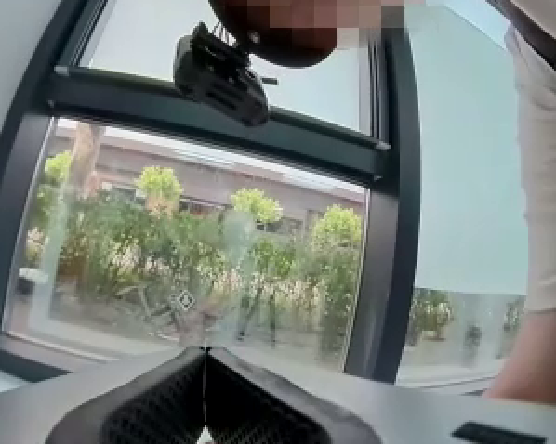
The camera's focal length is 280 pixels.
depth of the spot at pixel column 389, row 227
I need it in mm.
705 mm
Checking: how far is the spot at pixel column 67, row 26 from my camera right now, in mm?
451 mm
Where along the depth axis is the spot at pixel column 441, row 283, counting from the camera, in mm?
870 mm
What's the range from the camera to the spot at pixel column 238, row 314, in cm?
66.2 cm
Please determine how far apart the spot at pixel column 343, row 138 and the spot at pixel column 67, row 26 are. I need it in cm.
73.4 cm
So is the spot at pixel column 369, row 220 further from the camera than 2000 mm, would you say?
no
